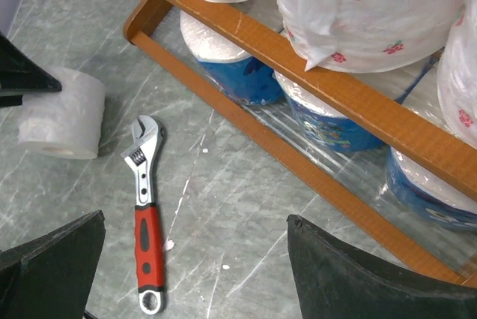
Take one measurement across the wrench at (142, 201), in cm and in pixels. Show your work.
Actual size ~ 25.2 cm
Opposite edges: (142, 115), (143, 311)
Size in the image = sqrt((143 - 142)**2 + (311 - 115)**2) = 196 px
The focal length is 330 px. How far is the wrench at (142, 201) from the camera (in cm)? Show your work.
Distance from the camera = focal length * actual size / size in the image = 330 * 25.2 / 196 = 42.4 cm
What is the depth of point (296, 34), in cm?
19.5
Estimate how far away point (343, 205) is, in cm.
30.9
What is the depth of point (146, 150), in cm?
43.3
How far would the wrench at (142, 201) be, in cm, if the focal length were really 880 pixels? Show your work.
Distance from the camera = focal length * actual size / size in the image = 880 * 25.2 / 196 = 113.1 cm
